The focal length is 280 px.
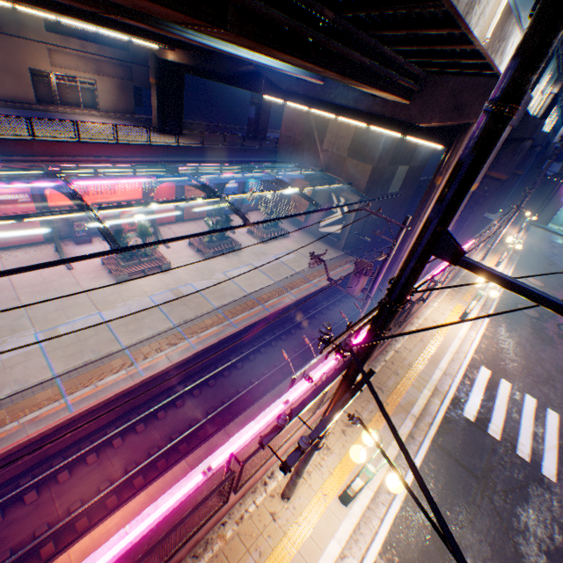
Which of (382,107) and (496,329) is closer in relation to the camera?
(496,329)

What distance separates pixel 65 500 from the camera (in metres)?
10.7

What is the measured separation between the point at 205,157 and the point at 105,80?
20943mm

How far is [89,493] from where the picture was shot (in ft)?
36.2

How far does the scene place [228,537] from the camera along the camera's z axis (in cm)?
531

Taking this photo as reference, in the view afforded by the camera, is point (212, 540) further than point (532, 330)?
No

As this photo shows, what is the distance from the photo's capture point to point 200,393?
15.3 m

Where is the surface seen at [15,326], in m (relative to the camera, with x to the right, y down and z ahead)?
(-14.07, 2.40, 14.88)

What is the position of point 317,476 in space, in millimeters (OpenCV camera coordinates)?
(822, 4497, 6496)

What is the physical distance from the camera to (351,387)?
12.4 ft

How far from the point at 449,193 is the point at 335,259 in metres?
27.4

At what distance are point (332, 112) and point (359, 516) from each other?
66.3 feet

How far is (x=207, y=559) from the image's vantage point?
16.4ft

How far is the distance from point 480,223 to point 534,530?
38389 mm

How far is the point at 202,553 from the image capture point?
5.05 metres

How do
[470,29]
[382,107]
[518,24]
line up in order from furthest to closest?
[382,107], [518,24], [470,29]

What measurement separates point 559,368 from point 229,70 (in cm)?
2689

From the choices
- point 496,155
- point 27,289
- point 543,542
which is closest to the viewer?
point 543,542

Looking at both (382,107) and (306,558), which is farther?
(382,107)

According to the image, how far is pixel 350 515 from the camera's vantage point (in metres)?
6.02

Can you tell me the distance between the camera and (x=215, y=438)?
1248 centimetres

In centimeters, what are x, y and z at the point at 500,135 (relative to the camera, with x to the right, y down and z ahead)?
(162, -108, 208)

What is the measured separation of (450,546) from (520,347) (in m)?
15.4
